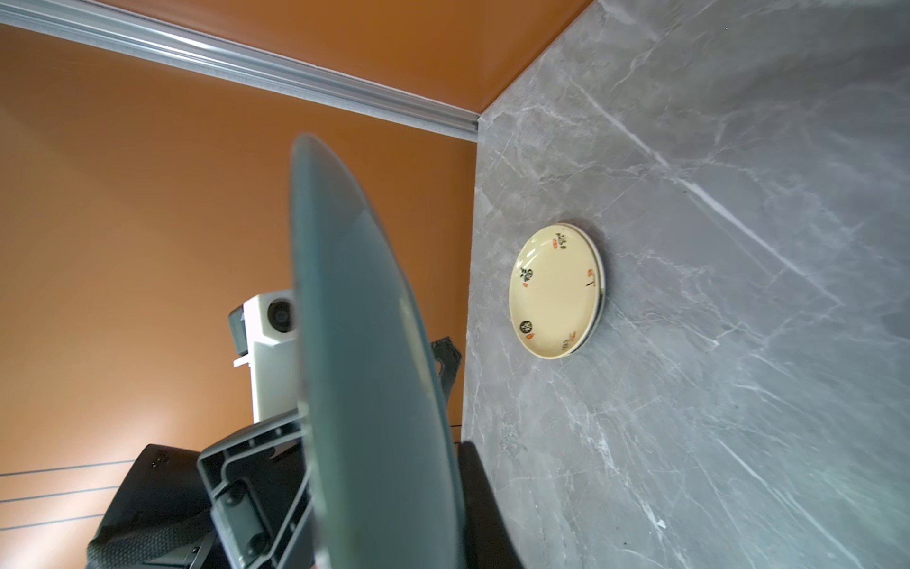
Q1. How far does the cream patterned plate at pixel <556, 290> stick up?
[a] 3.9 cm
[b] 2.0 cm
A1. b

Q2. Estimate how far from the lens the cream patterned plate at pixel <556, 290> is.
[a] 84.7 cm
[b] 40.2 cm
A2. b

